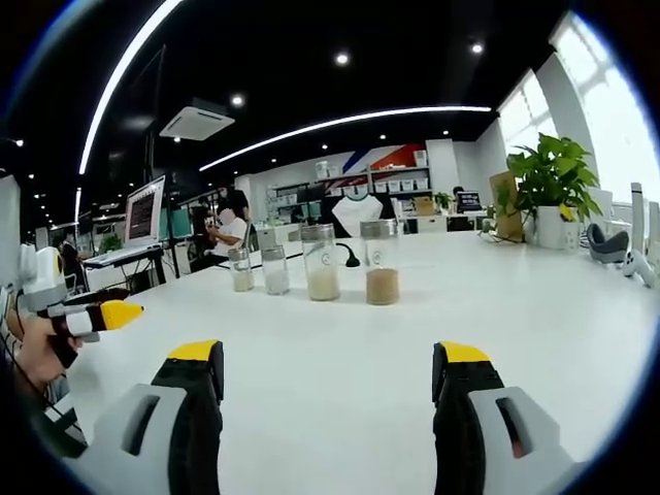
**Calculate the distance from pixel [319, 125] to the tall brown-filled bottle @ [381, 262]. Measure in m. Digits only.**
3.90

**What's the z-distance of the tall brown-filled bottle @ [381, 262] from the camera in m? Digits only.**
0.30

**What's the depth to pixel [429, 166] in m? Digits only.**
4.39

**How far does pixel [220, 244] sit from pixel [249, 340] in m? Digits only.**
2.22

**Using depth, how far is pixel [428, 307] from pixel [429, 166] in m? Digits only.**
5.06

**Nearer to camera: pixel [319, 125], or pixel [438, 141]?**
pixel [319, 125]

